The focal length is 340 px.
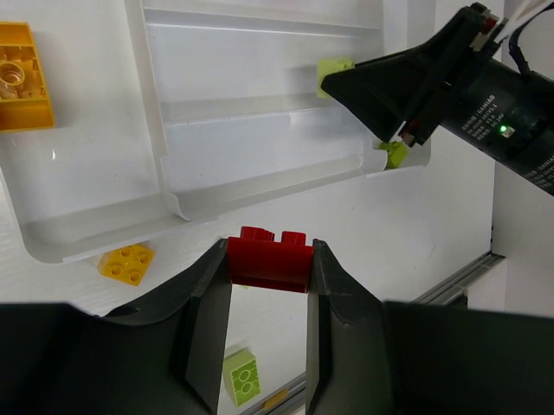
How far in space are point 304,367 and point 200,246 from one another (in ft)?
0.762

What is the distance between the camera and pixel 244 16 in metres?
0.302

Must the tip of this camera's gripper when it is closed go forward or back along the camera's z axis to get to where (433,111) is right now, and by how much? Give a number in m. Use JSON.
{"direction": "forward", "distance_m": 0.095}

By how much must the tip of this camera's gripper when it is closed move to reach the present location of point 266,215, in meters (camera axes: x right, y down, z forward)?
(-0.006, -0.011, 0.217)

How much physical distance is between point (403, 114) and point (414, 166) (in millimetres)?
208

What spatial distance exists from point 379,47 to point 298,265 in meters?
0.395

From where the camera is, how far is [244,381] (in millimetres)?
358

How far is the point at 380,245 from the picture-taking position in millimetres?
494

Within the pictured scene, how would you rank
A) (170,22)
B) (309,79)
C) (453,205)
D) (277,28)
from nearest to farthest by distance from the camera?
(170,22)
(277,28)
(309,79)
(453,205)

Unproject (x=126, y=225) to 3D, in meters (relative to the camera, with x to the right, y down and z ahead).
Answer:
(-0.125, 0.012, 0.282)

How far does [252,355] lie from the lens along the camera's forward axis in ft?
1.205

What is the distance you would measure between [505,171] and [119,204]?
764mm

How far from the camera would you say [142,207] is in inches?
11.28

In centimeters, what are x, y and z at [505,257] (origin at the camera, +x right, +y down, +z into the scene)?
(52.2, 10.7, 77.0)

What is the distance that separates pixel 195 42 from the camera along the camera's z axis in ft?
0.949

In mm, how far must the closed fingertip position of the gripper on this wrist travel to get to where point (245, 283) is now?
22

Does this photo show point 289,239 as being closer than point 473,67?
Yes

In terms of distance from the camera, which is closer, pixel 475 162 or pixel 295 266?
pixel 295 266

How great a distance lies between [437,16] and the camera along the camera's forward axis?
0.488 metres

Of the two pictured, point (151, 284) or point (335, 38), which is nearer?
point (151, 284)

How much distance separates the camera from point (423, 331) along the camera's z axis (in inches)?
1.27

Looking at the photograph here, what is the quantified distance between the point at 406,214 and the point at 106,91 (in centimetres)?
43.2

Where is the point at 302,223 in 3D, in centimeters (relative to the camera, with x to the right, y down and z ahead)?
(3.0, 1.5, 39.8)

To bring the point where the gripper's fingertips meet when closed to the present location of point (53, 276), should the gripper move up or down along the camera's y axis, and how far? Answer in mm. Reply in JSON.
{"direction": "down", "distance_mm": 34}

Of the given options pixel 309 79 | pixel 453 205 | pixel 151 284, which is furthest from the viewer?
pixel 453 205

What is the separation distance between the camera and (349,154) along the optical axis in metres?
0.422

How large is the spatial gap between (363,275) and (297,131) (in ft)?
0.769
